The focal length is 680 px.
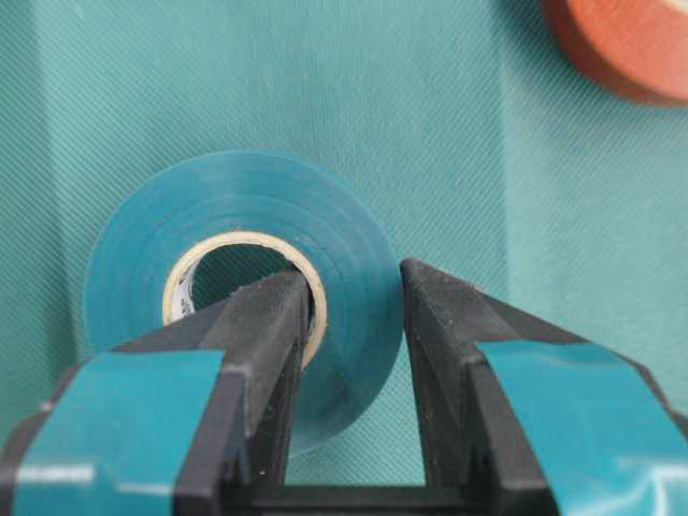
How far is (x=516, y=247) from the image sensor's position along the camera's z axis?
17.9cm

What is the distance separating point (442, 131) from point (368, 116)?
19 mm

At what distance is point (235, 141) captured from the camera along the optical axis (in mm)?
175

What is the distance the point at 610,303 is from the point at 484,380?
11.0 cm

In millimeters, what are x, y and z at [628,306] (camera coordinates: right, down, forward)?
(78, 14, 181)

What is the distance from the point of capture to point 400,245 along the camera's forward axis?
17.9 cm

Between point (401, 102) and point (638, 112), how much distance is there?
61 millimetres

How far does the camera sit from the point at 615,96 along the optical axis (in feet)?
0.577

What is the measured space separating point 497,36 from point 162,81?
0.086 meters

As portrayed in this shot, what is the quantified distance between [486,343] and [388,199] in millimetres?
85

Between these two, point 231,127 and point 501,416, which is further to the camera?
point 231,127

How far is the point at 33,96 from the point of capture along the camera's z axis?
17.3 cm

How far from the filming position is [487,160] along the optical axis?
17.7 centimetres

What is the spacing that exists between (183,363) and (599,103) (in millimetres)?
136

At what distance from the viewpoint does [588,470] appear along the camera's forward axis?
68mm

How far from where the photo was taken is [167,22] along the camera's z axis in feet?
0.565

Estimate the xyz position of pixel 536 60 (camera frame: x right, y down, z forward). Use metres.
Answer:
(0.052, -0.049, 0.175)

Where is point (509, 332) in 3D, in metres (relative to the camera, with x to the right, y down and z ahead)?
(0.027, 0.012, 0.105)

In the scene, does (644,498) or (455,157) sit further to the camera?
(455,157)

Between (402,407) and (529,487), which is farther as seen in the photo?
(402,407)

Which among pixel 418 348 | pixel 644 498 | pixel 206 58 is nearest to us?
pixel 644 498

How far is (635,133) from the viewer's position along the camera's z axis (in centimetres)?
17.7

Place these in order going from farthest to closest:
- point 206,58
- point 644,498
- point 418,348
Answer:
point 206,58 > point 418,348 > point 644,498
